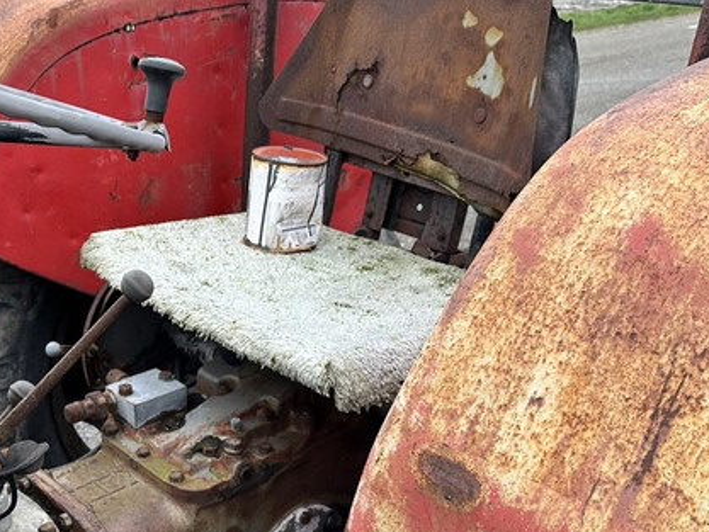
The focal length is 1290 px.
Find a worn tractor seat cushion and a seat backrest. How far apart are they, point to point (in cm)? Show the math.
Worn tractor seat cushion: at (288, 299), depth ≈ 147.0 cm
Seat backrest: at (431, 89), depth ≈ 158.7 cm
Offset in the image plane ≈ 32.2 cm
Depth offset = 158.7 − 147.0 = 11.7 cm
Total distance = √(offset in the image plane² + depth offset²) = √(32.2² + 11.7²) = 34.3 cm
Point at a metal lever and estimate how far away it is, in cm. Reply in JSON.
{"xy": [70, 356], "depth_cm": 120.6}
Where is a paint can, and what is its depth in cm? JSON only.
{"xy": [284, 199], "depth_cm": 160.1}
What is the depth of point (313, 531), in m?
1.509
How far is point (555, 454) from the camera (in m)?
0.971
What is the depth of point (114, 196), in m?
1.774
